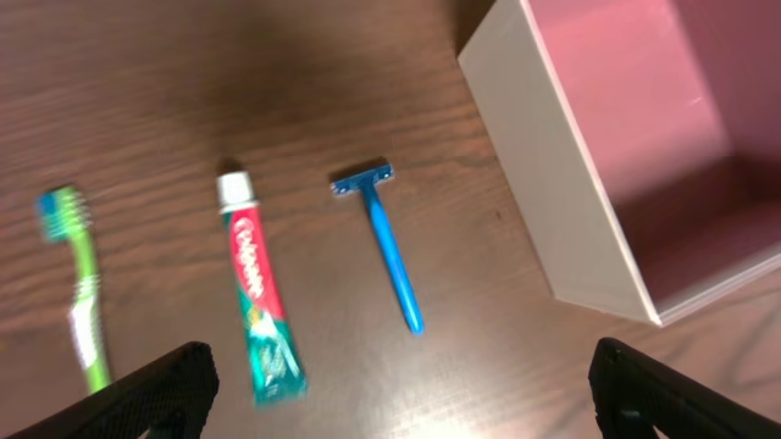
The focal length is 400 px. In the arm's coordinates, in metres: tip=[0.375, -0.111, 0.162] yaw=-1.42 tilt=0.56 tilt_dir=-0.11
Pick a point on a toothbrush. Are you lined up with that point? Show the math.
Toothbrush: pixel (61, 203)
Where the gripper would land: (351, 292)
Error right in the picture: about -0.176 m
Error up in the picture: about 0.054 m
Picture right, in the arm's axes = (cos(yaw), sin(yaw)) = (cos(-1.42), sin(-1.42)) = (0.150, -0.989)
Picture up, in the arm's axes = (-sin(yaw), cos(yaw)) = (0.989, 0.150)
Move = error right * picture right + error up * picture up = -0.176 * (0.150, -0.989) + 0.054 * (0.989, 0.150) = (0.027, 0.182) m
Target = tip + move = (0.375, -0.111) + (0.027, 0.182) = (0.402, 0.071) m
Distance to move = sqrt(0.027^2 + 0.182^2) = 0.184 m
Lined up (within 0.02 m)? 0.184 >= 0.02, so no
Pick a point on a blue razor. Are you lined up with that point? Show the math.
Blue razor: pixel (361, 182)
Where the gripper would land: (351, 292)
Error right in the picture: about 0.004 m
Error up in the picture: about 0.072 m
Picture right, in the arm's axes = (cos(yaw), sin(yaw)) = (cos(-1.42), sin(-1.42)) = (0.150, -0.989)
Picture up, in the arm's axes = (-sin(yaw), cos(yaw)) = (0.989, 0.150)
Move = error right * picture right + error up * picture up = 0.004 * (0.150, -0.989) + 0.072 * (0.989, 0.150) = (0.072, 0.007) m
Target = tip + move = (0.375, -0.111) + (0.072, 0.007) = (0.447, -0.104) m
Distance to move = sqrt(0.072^2 + 0.007^2) = 0.072 m
Lined up (within 0.02 m)? 0.072 >= 0.02, so no
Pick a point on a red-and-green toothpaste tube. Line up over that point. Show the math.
Red-and-green toothpaste tube: pixel (275, 365)
Where the gripper would land: (351, 292)
Error right in the picture: about -0.047 m
Error up in the picture: about -0.042 m
Picture right, in the arm's axes = (cos(yaw), sin(yaw)) = (cos(-1.42), sin(-1.42)) = (0.150, -0.989)
Picture up, in the arm's axes = (-sin(yaw), cos(yaw)) = (0.989, 0.150)
Move = error right * picture right + error up * picture up = -0.047 * (0.150, -0.989) + (-0.042) * (0.989, 0.150) = (-0.049, 0.040) m
Target = tip + move = (0.375, -0.111) + (-0.049, 0.040) = (0.326, -0.071) m
Distance to move = sqrt((-0.049)^2 + 0.040^2) = 0.063 m
Lined up before the move (within 0.02 m)? 0.063 >= 0.02, so no
